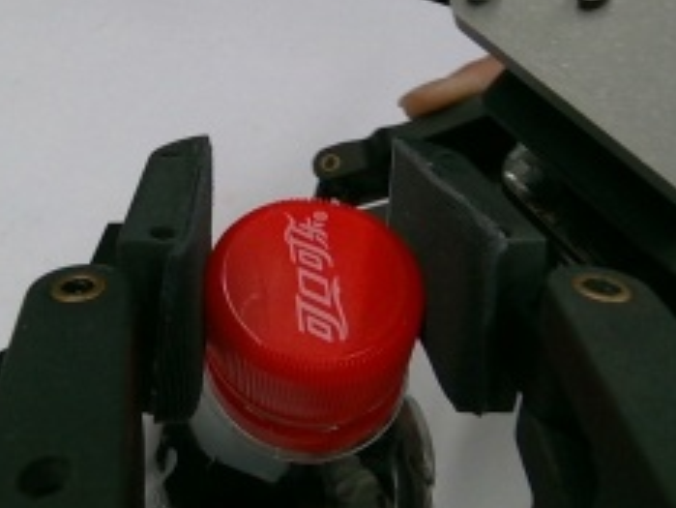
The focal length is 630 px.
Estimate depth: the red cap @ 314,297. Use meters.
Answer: 0.091 meters
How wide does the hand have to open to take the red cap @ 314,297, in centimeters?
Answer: 3.0 centimeters
